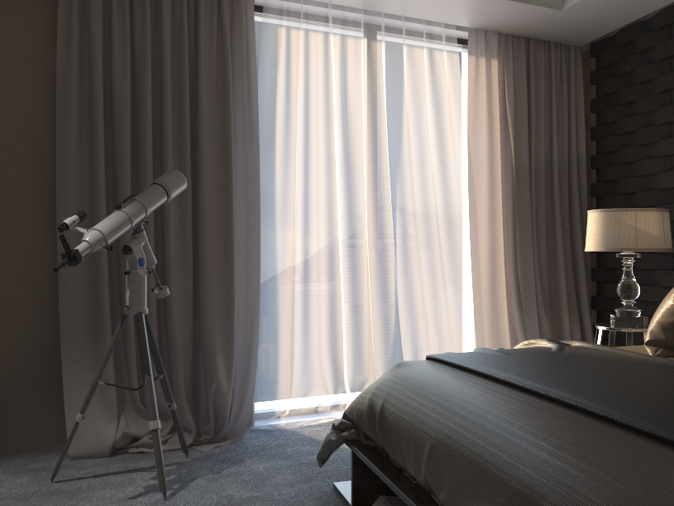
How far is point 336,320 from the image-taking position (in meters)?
4.38

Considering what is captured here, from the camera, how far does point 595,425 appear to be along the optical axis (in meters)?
1.73

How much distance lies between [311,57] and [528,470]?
3207 mm

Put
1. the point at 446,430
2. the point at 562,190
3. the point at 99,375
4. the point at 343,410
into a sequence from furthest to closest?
the point at 562,190
the point at 343,410
the point at 99,375
the point at 446,430

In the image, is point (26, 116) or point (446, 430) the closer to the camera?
point (446, 430)

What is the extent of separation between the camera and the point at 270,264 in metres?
4.27

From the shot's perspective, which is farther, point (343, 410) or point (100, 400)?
point (343, 410)

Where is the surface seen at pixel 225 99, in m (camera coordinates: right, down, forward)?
(-0.61, -0.84, 4.07)

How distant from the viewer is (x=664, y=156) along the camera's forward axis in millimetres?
4326

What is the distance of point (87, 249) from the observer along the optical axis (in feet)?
10.0

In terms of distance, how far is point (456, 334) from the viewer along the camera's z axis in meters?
4.80

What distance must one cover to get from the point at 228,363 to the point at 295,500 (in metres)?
1.12

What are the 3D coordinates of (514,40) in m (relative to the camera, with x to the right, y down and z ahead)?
(1.23, -1.46, 4.93)

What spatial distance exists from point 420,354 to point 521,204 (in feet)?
4.11

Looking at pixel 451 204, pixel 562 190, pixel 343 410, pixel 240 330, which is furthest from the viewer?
pixel 562 190

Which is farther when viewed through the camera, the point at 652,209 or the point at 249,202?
the point at 249,202

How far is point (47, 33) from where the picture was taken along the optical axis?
385 centimetres

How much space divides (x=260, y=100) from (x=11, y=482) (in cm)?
231

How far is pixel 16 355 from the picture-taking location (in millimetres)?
3806

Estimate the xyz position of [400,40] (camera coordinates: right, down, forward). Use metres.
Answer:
(0.41, -1.35, 4.58)

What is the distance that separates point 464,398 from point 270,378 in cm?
222

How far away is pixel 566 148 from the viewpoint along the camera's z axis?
5.07 metres

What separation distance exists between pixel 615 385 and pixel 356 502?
1231mm
